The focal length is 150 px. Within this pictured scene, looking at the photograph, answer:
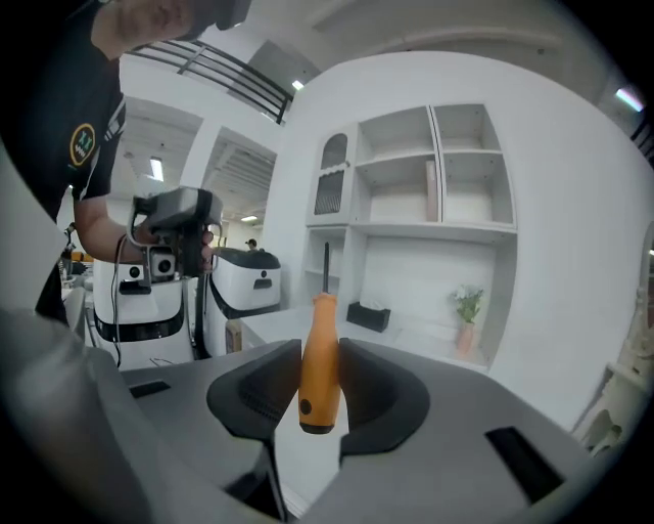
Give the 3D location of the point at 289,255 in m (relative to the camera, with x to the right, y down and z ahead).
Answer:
(-0.329, -0.063, 1.367)

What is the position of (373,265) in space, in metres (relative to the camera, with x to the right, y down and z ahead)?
(0.283, 0.019, 0.900)

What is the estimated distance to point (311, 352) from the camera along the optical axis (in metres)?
0.10

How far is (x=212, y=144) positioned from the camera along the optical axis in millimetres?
1122

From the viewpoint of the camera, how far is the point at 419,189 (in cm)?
76.2

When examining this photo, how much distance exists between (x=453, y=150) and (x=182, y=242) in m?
0.89

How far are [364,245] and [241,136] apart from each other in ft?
6.07

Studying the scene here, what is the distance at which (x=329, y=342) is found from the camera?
0.348 ft

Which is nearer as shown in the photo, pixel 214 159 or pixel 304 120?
pixel 304 120

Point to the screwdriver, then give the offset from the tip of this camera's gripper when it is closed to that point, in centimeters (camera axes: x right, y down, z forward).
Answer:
(319,358), offset (0.2, 1.7, -0.5)

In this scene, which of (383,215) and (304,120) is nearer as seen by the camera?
(383,215)

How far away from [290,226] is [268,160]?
1.27 meters

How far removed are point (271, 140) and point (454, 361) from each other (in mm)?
2574

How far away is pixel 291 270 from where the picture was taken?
1.34 m

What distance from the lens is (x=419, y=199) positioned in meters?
0.77

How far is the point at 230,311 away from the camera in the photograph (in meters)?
0.90

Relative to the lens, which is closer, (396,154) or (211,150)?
(396,154)

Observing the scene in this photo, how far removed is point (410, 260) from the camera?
777 millimetres
